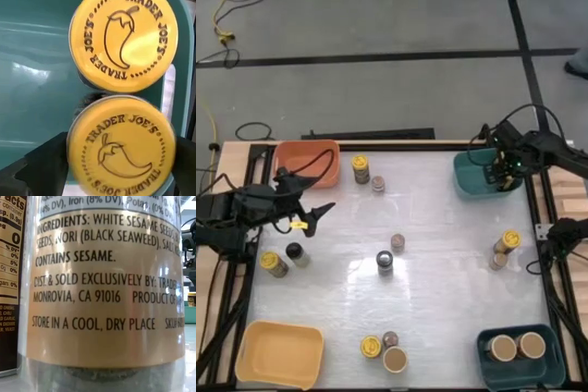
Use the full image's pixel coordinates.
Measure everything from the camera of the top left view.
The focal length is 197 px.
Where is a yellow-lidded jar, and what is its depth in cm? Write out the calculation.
Position in the image: (121, 148)
Endpoints: (68, 145), (175, 153)
Apparent size = sqrt((175 - 68)**2 + (153 - 145)**2) = 107 px
Actual size ~ 4.8 cm
Distance = focal length * actual size / apparent size = 197 * 4.8 / 107 = 8.8 cm
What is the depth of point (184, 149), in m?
0.09
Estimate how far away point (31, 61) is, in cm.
18.2
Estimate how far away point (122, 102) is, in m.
0.08
